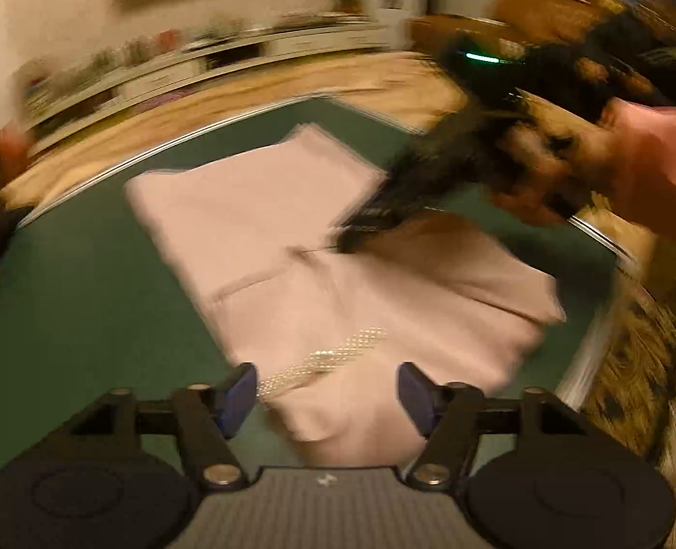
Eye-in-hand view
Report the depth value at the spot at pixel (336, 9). ~84.1 in
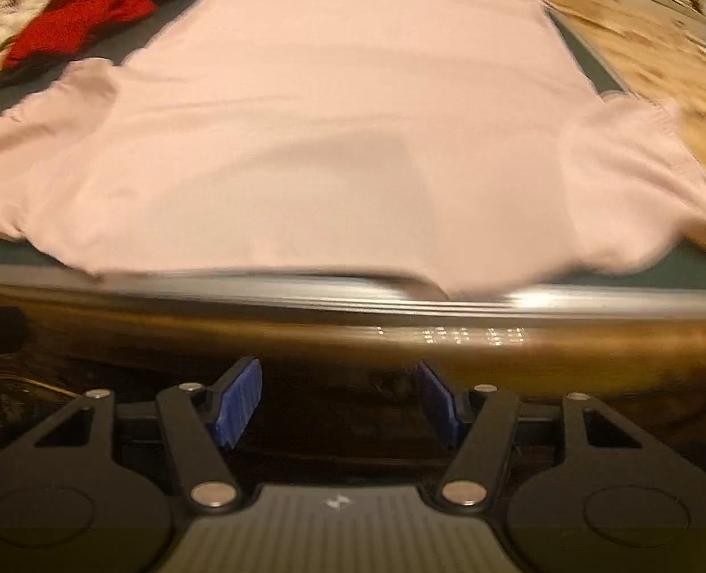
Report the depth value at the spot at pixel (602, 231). ~8.8 in
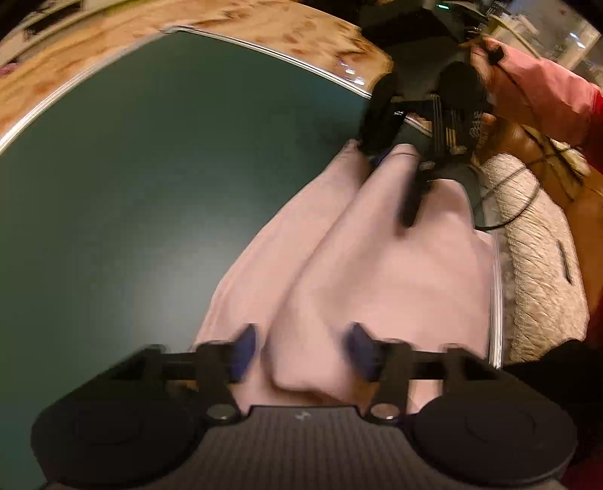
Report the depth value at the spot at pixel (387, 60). ~21.0 in
